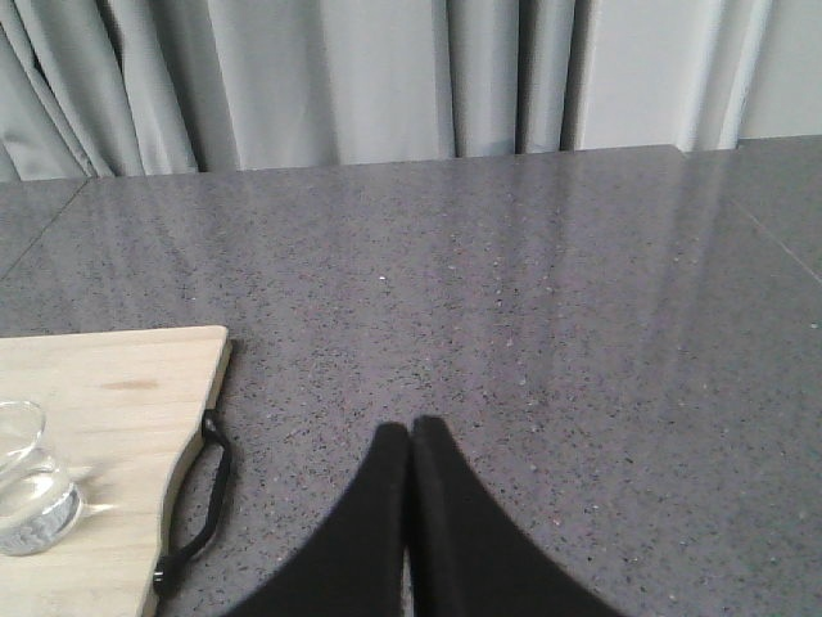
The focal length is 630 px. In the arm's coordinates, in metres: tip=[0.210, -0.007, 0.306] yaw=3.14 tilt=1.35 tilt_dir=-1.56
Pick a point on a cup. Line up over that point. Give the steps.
Cup: pixel (41, 500)
Spot straight below the gripper: below the image
Gap right in the image ≈ -0.188 m
Gap up in the image ≈ 0.121 m
Image right, in the arm's axes = (cos(yaw), sin(yaw)) = (cos(3.14), sin(3.14)) = (-1.000, 0.002)
Image up, in the arm's axes = (-sin(yaw), cos(yaw)) = (-0.002, -1.000)
Move = gap right × image right + gap up × image up = -0.188 × (-1.000, 0.002) + 0.121 × (-0.002, -1.000) = (0.188, -0.121) m
New position = tip + move = (0.210, -0.007) + (0.188, -0.121) = (0.398, -0.128) m
Distance to move = √(0.188² + (-0.121)²) = 0.224 m
Lined up before the move (within 0.02 m)? 0.224 ≥ 0.02, so no
